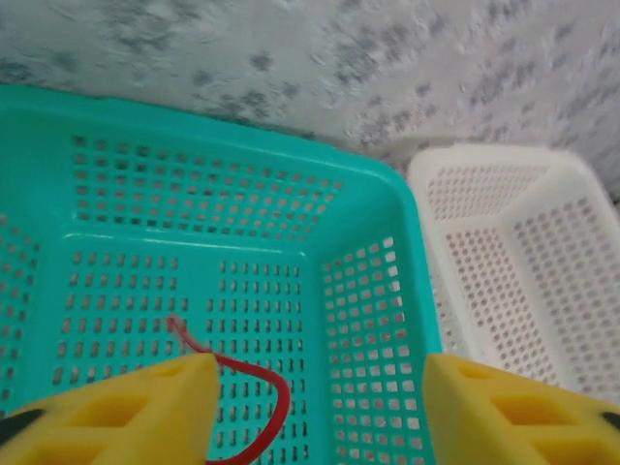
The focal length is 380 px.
i need the depth for the spot at pixel x=330, y=316 Answer: 0.304m
i need the depth for the spot at pixel x=351, y=241 Answer: 0.296m
i need the depth for the spot at pixel x=372, y=64 Answer: 0.222m
i need the depth for the spot at pixel x=194, y=193 Answer: 0.251m
